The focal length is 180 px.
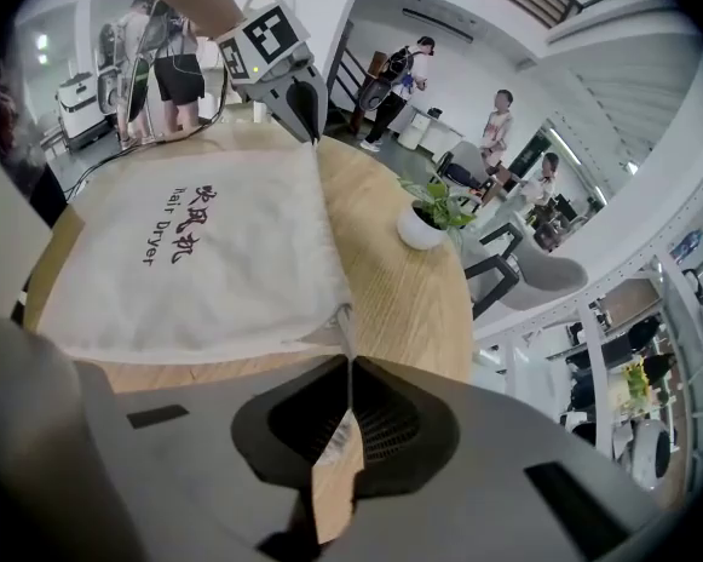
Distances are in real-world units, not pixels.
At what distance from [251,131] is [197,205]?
250 mm

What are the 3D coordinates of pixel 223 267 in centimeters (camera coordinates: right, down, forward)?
(-10.5, -1.0, 13.3)

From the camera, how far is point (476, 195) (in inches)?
52.44

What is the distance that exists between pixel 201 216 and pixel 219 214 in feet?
0.064

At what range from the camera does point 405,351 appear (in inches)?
5.97

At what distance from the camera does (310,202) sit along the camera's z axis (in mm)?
185

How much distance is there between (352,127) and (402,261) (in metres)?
3.119

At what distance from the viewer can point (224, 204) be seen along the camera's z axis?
16.4 centimetres

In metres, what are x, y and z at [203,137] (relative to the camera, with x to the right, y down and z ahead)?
(-0.277, -0.261, 0.229)

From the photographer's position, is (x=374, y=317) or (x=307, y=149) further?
(x=307, y=149)

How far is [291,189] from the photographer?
198 mm

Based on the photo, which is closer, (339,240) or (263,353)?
(263,353)

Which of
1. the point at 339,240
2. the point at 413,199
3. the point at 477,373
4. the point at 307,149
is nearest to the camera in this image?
the point at 339,240

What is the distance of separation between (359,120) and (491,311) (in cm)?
302.2

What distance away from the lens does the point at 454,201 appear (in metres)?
0.168

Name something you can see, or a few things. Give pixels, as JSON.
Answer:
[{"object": "drawstring", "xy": [349, 344]}]

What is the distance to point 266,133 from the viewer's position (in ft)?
0.923

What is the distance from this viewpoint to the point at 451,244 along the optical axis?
0.853 ft
